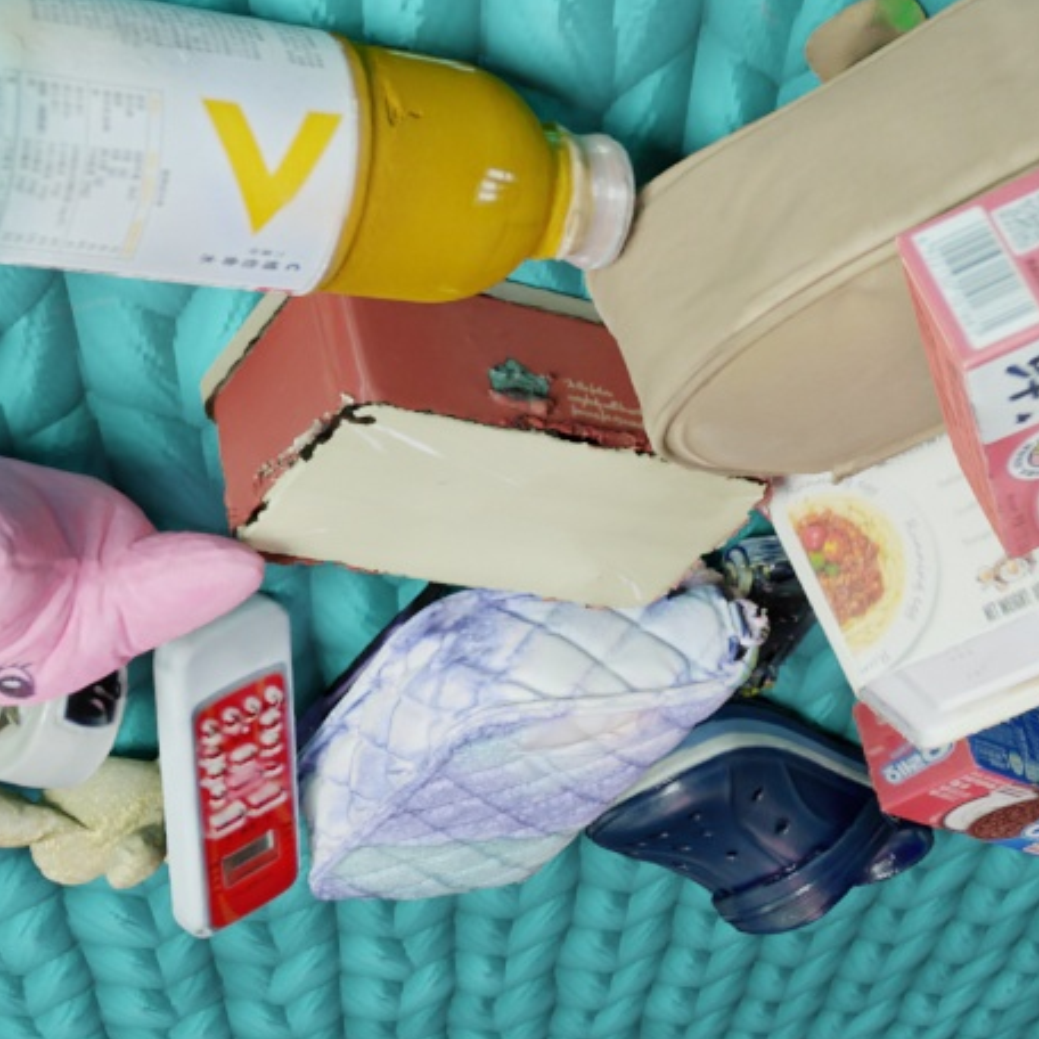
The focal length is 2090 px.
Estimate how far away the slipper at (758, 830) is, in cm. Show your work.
Edge pixels: (586, 832), (932, 841)
Real size across the view ≈ 16.2 cm
Size in the image = √((932 - 586)² + (841 - 832)²) = 346 px
Distance = focal length × real size / size in the image = 2090 × 16.2 / 346 = 97.9 cm
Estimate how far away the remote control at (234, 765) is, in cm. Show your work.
Edge pixels: (219, 617), (239, 920)
Real size across the view ≈ 11.4 cm
Size in the image = √((239 - 219)² + (920 - 617)²) = 304 px
Distance = focal length × real size / size in the image = 2090 × 11.4 / 304 = 78.4 cm
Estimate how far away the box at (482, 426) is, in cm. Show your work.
Edge pixels: (204, 404), (761, 487)
Real size across the view ≈ 17.8 cm
Size in the image = √((761 - 204)² + (487 - 404)²) = 563 px
Distance = focal length × real size / size in the image = 2090 × 17.8 / 563 = 66.1 cm
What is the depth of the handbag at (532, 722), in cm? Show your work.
Edge pixels: (315, 895), (759, 612)
Real size across the view ≈ 20.8 cm
Size in the image = √((759 - 315)² + (895 - 612)²) = 527 px
Distance = focal length × real size / size in the image = 2090 × 20.8 / 527 = 82.5 cm
